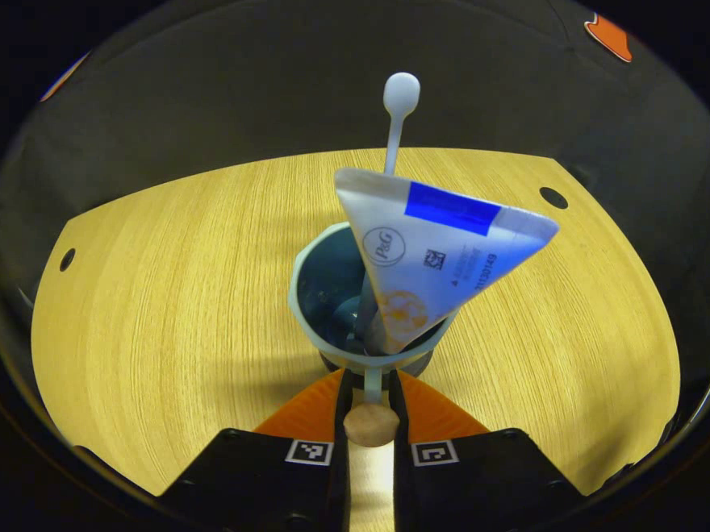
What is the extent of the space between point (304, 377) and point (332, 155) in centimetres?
40.1

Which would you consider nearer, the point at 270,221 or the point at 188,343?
the point at 188,343

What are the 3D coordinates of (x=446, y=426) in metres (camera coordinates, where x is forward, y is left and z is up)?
(0.075, -0.034, -0.070)

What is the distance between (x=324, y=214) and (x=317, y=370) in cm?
22.5

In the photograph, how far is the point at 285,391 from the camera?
0.208 m

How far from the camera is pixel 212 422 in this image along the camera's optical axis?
18.0 centimetres

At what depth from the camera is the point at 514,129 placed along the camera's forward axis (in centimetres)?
36.7

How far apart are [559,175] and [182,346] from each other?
30.96 inches

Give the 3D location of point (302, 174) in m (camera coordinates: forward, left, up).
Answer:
(0.392, 0.088, 0.170)

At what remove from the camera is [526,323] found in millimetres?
236

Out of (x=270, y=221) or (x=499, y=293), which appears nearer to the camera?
(x=499, y=293)

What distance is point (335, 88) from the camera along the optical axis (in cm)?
28.4

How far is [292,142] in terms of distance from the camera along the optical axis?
37.1 cm

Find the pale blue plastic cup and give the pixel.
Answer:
[313,291]

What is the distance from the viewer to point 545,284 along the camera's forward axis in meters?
0.263

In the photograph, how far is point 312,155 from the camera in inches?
16.49

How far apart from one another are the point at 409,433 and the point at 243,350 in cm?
20.7

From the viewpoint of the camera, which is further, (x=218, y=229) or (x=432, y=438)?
(x=218, y=229)
